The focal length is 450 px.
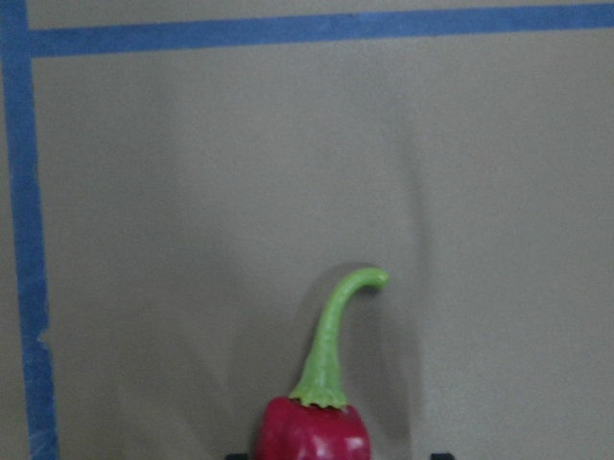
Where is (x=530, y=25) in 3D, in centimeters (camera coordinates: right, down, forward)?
(8.6, -7.9, 17.0)

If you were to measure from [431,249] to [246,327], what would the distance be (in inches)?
2.92

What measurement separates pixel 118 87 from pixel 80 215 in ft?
0.15

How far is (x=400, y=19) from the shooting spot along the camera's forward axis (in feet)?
0.55

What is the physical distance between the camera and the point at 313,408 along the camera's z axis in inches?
5.68

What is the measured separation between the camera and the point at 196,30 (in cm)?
16.1

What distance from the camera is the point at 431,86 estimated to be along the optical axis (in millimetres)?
167

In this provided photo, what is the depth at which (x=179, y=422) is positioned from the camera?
159 mm

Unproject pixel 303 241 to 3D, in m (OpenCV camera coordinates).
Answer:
(-0.001, 0.003, 0.163)

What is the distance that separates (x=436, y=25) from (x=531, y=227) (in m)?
0.09

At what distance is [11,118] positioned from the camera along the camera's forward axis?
15.6cm

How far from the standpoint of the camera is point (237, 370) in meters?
0.16

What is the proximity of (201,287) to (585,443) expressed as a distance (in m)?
0.16

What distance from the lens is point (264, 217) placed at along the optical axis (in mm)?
162

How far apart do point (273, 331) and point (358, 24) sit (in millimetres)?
118

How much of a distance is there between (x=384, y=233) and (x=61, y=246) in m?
0.12

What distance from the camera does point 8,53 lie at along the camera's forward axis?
0.511 ft

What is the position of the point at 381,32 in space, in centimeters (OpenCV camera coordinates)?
(2.8, -7.5, 16.6)
